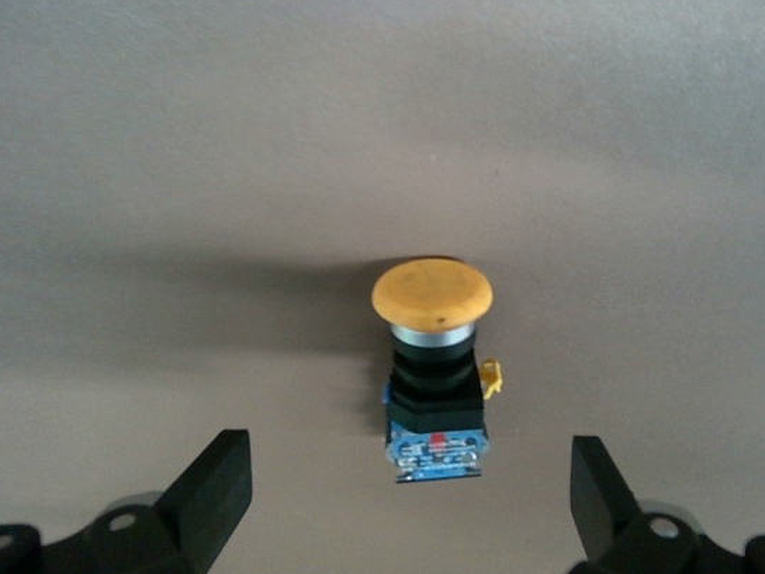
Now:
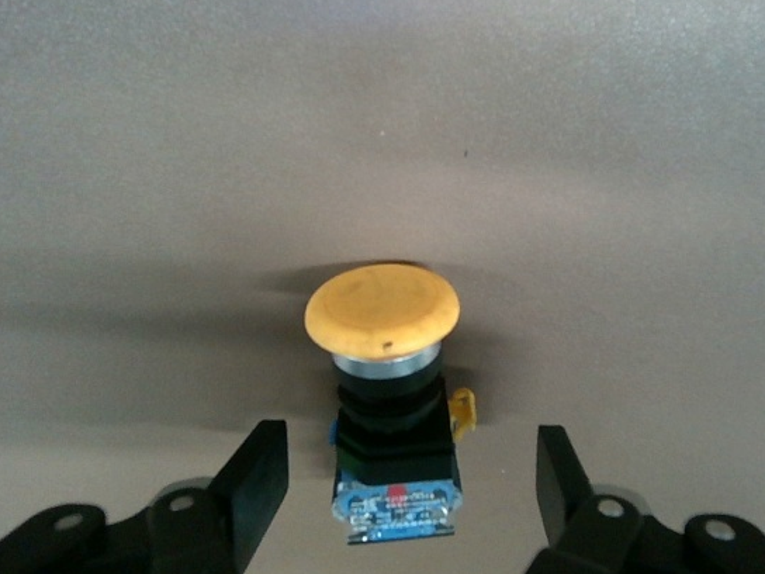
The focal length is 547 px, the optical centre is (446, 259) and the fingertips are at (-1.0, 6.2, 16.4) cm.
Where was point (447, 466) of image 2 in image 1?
[479, 419]
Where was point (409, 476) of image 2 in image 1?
[449, 426]
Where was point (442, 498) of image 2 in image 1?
[473, 445]
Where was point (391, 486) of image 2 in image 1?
[434, 434]
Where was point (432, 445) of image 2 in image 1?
[467, 402]
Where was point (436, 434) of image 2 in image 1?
[471, 393]
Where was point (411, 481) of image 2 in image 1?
[449, 431]
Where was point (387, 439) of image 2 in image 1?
[433, 396]
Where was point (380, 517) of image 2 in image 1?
[423, 459]
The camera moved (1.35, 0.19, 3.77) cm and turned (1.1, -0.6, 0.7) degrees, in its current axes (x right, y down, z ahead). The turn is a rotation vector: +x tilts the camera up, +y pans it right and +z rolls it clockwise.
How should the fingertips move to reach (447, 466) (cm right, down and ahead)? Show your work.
Same point in image 1: (479, 419)
Lens distortion: small
Without the rotation = (479, 419) rotated by (-1.1, 0.6, -0.7) degrees = (487, 430)
Shift in x = 487 - 447 = 40 px
Pixels from centre = 487 - 446 = 41 px
Depth = (focal length * move right - pixels from centre * move ahead) / shift = (547 * 1.35 - 41 * 3.77) / 40 = (738.45 - 154.57) / 40 = 583.88 / 40 = 14.6 cm
Right of the camera = (x - centre x) * depth / focal length = (447 - 446) * 14.6 / 547 = 0.0 cm
Down from the camera = (y - centre y) * depth / focal length = (466 - 259) * 14.6 / 547 = 5.5 cm
From the fingertips = (right, down, depth) - fingertips = (0.0, 5.5, 14.6) - (-1.0, 6.2, 16.4) = (1.0, -0.7, -1.8) cm
Between the fingers? yes
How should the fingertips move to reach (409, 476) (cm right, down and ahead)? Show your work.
Same point in image 1: (449, 426)
Lens distortion: small
Without the rotation = (449, 426) rotated by (-1.1, 0.6, -0.7) degrees = (457, 437)
Shift in x = 457 - 409 = 48 px
Pixels from centre = 457 - 446 = 11 px
Depth = (focal length * move right - pixels from centre * move ahead) / shift = (547 * 1.35 - 11 * 3.77) / 48 = (738.45 - 41.47) / 48 = 696.98 / 48 = 14.5 cm
Right of the camera = (x - centre x) * depth / focal length = (409 - 446) * 14.5 / 547 = -1.0 cm
Down from the camera = (y - centre y) * depth / focal length = (476 - 259) * 14.5 / 547 = 5.8 cm
From the fingertips = (right, down, depth) - fingertips = (-1.0, 5.8, 14.5) - (-1.0, 6.2, 16.4) = (0.0, -0.4, -1.9) cm
Between the fingers? yes
